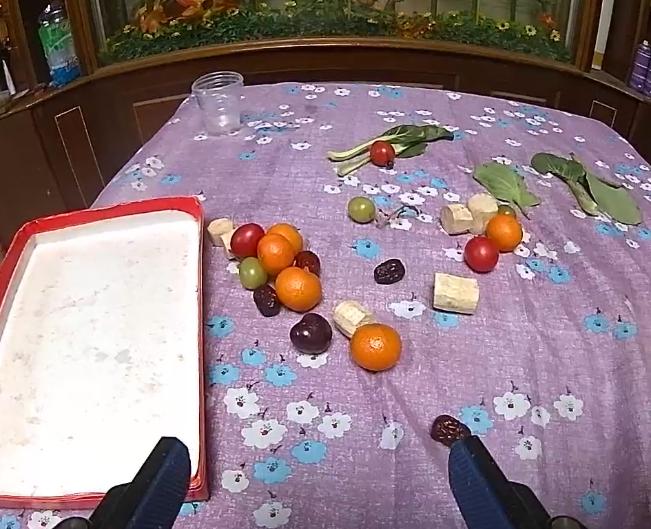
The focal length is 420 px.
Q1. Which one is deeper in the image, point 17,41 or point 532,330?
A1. Point 17,41

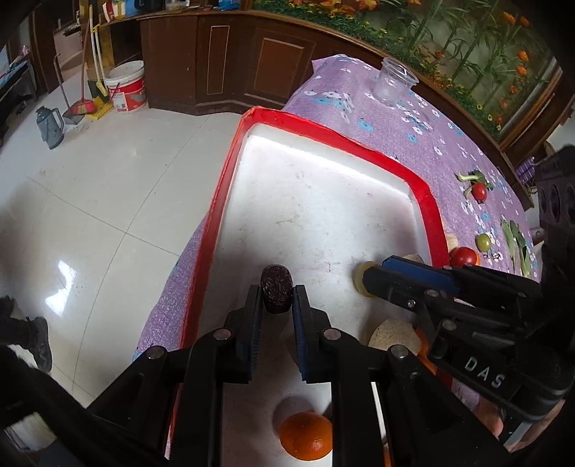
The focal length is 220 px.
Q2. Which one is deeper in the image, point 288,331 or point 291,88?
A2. Point 291,88

